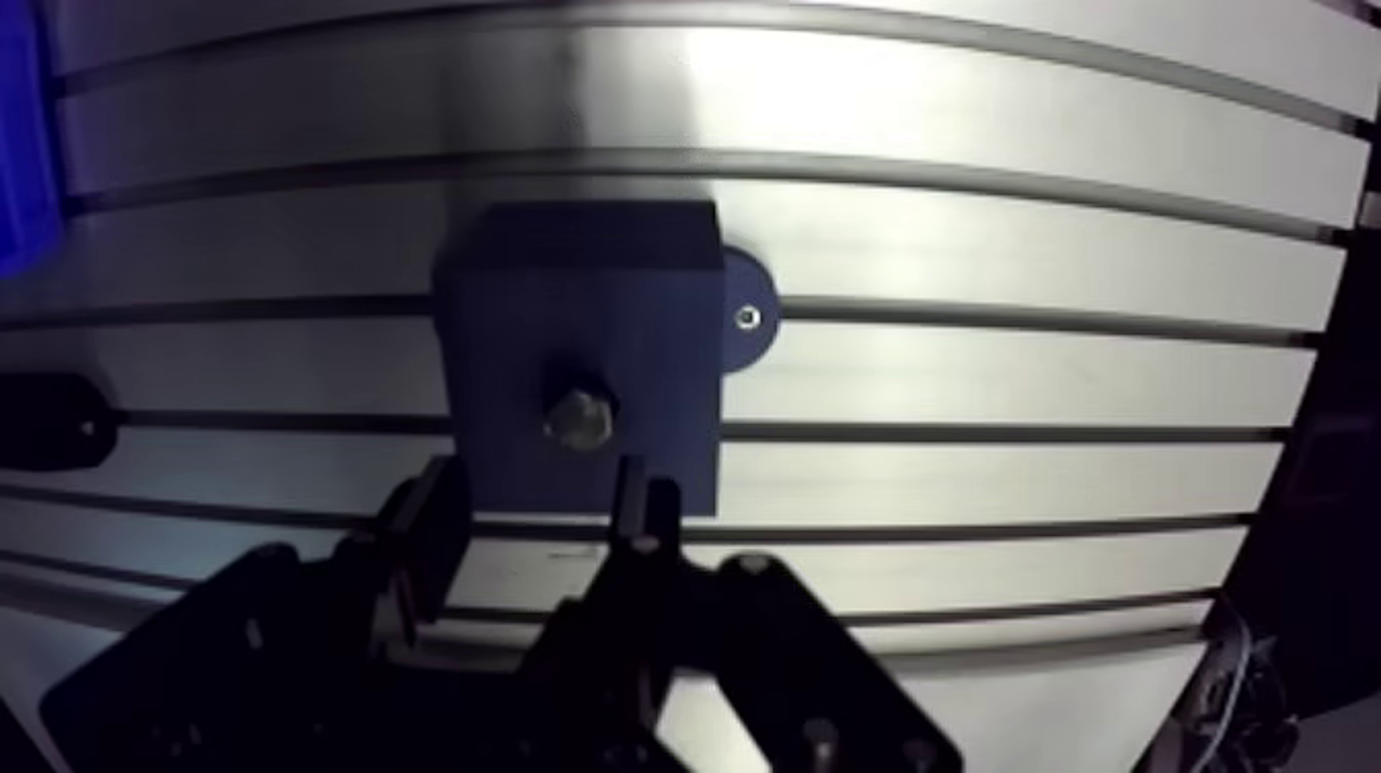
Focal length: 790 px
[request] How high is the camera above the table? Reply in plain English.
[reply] The camera is 252 millimetres above the table.
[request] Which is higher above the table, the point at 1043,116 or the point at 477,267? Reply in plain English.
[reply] The one that's higher is the point at 477,267.
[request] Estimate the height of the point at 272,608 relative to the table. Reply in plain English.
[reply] Relative to the table, the height of the point at 272,608 is 172 millimetres.
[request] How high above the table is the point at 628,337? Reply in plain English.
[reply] Relative to the table, the height of the point at 628,337 is 70 millimetres.
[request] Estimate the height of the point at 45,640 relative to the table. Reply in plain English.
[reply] The point at 45,640 is 16 millimetres above the table.
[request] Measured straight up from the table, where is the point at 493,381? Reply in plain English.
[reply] Relative to the table, the height of the point at 493,381 is 71 millimetres.
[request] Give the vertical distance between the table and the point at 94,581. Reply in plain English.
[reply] The point at 94,581 is 0 millimetres above the table.
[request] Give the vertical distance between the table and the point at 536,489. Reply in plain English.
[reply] Measured up from the table, the point at 536,489 is at 72 millimetres.
